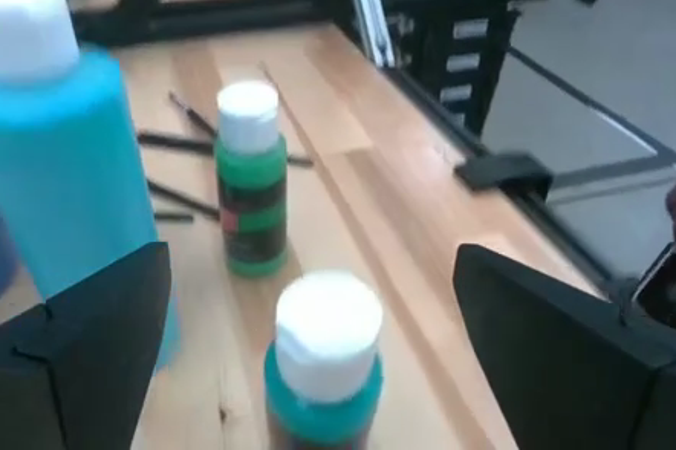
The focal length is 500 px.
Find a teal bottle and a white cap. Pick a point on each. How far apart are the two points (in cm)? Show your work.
Teal bottle: pixel (39, 104), depth ≈ 13.5 cm
White cap: pixel (331, 311), depth ≈ 12.6 cm
Offset in the image plane ≈ 9.6 cm
Depth offset = 13.5 - 12.6 = 0.9 cm
Distance = √(offset in the image plane² + depth offset²) = √(9.6² + 0.9²) = 9.6 cm
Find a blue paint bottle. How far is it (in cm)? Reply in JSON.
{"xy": [325, 371], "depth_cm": 12.1}
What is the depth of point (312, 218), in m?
0.30
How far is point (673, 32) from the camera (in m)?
2.47
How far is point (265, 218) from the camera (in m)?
0.24
